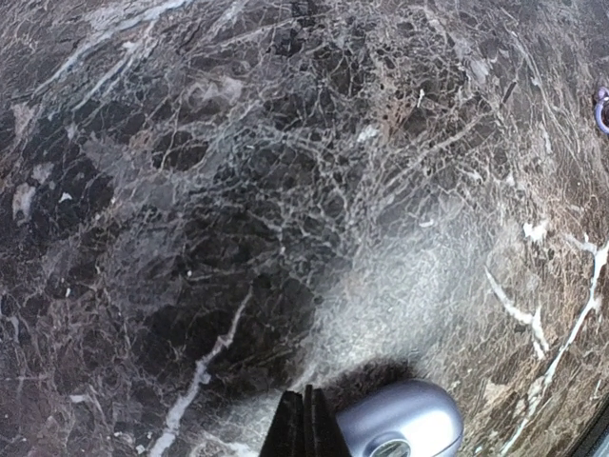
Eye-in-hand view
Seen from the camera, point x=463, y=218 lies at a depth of 11.9 cm.
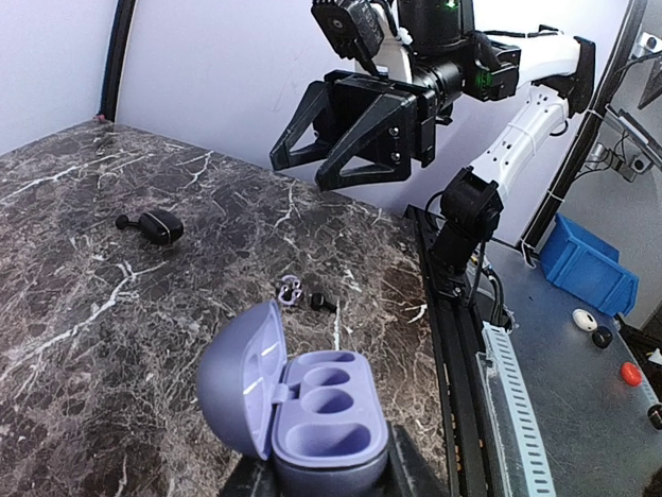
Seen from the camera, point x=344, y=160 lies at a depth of 23.0 cm.
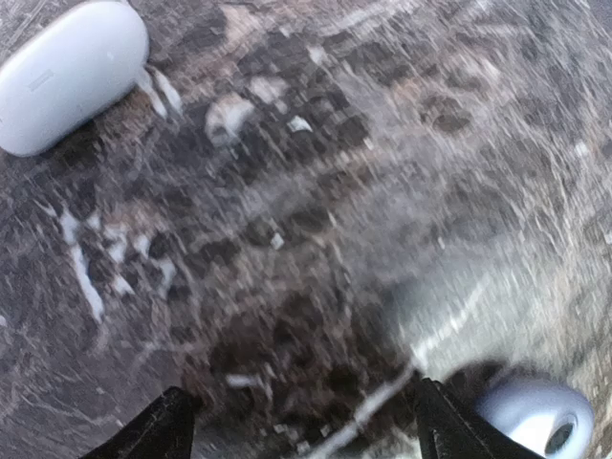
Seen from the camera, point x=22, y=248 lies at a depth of 9.4 cm.
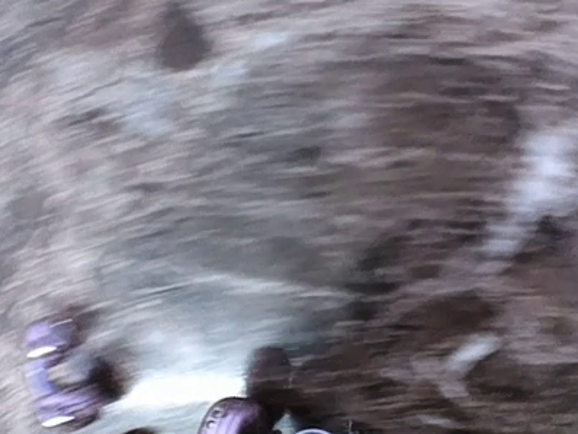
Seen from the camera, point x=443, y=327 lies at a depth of 9.3 cm.
